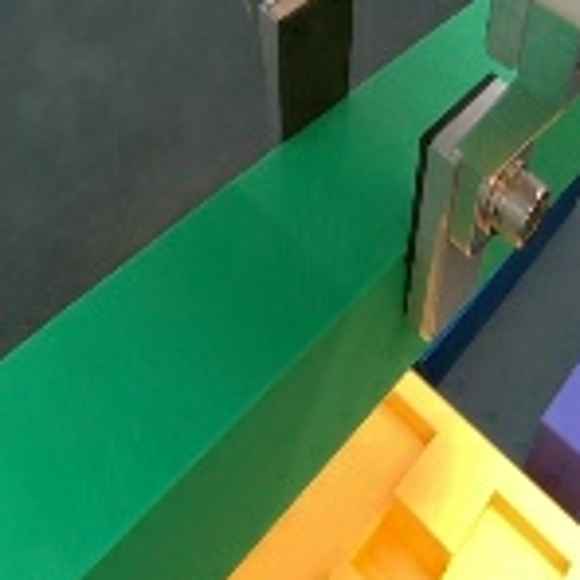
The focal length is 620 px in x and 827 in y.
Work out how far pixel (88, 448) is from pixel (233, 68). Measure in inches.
~13.7 in
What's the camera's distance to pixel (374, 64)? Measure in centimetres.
~48.8 cm
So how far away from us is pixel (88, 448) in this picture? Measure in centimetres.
~10.1 cm
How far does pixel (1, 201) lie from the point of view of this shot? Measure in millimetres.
~345 mm
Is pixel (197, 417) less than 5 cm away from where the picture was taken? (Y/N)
N
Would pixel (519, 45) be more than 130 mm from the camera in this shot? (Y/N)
N
